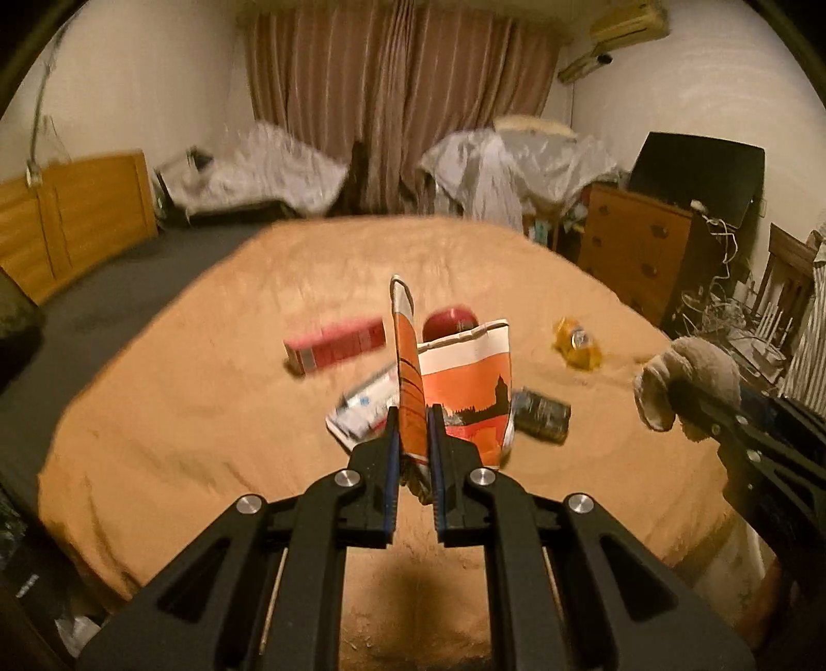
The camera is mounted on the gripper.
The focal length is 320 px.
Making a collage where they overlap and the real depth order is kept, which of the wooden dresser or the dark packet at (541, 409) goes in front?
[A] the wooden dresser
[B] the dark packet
B
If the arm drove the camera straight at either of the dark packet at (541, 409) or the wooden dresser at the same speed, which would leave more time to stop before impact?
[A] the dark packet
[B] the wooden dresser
B
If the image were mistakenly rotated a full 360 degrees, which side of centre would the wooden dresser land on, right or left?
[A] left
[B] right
B
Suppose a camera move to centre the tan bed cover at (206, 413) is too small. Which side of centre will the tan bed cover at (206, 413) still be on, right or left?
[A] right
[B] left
B
